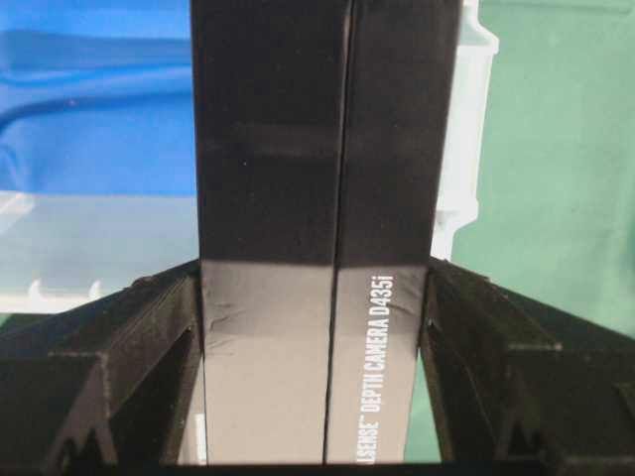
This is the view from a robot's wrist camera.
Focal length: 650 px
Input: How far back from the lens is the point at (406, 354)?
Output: Around 6.0 inches.
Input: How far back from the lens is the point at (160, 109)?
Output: Around 16.7 inches.
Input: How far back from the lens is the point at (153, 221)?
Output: Around 17.5 inches.
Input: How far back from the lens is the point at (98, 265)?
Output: Around 14.9 inches.
